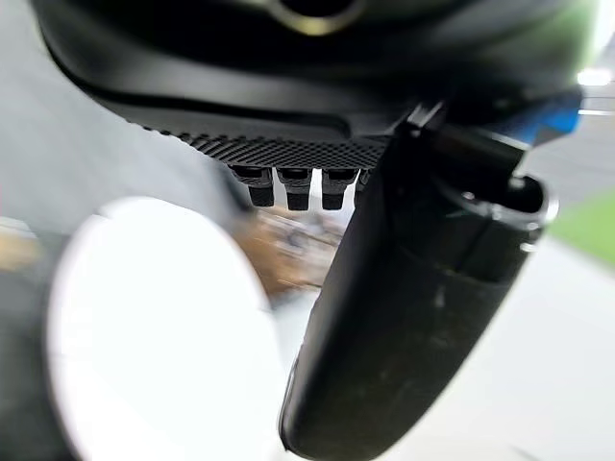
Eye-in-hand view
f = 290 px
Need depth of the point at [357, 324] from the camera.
6.0 centimetres from the camera.
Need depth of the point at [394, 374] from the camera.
6.2 centimetres from the camera.
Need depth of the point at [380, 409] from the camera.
7.3 centimetres from the camera.
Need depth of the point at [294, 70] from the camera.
4.3 centimetres from the camera.
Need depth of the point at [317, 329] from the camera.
7.3 centimetres from the camera.
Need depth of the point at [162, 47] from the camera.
4.2 centimetres from the camera.
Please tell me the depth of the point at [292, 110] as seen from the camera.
That's 5.0 centimetres.
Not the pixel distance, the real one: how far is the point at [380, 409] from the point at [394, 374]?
~1.7 centimetres
